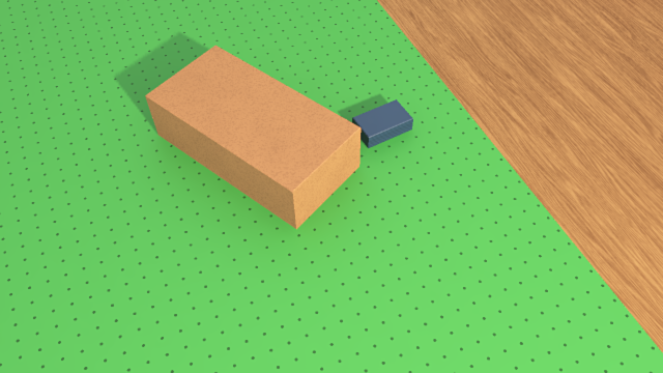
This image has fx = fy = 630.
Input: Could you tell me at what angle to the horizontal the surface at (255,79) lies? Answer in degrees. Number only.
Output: 0
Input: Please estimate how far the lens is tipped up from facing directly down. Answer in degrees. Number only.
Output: 38
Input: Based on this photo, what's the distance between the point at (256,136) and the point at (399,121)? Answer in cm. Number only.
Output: 16.2
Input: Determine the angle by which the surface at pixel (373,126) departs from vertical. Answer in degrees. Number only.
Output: 90
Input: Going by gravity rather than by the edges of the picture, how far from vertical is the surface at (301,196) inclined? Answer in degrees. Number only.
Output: 0
